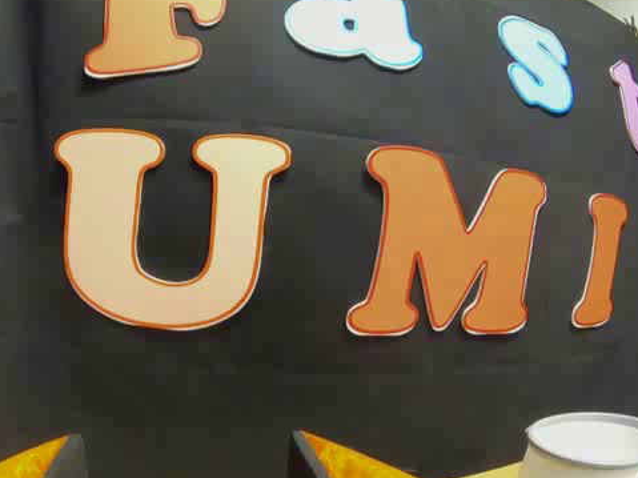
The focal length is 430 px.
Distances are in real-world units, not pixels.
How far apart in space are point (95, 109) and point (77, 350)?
0.458 meters

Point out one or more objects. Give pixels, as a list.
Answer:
- bin (588,465)

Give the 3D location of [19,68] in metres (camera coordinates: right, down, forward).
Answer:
(-0.521, -0.375, 0.594)

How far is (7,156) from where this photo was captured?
57.8cm

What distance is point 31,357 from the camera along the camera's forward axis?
1.802 ft

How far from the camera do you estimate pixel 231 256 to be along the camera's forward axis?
650mm

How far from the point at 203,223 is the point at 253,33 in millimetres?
406

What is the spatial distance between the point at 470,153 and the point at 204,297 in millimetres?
572

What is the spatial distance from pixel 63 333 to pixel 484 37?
3.509 feet

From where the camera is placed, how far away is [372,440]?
0.722m

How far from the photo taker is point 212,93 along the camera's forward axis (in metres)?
0.674

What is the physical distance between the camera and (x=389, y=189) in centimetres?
70.9

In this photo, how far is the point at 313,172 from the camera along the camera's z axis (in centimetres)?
69.0

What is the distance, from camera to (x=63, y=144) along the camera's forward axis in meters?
0.591

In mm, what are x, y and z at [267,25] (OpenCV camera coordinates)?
(-69, -447, 708)
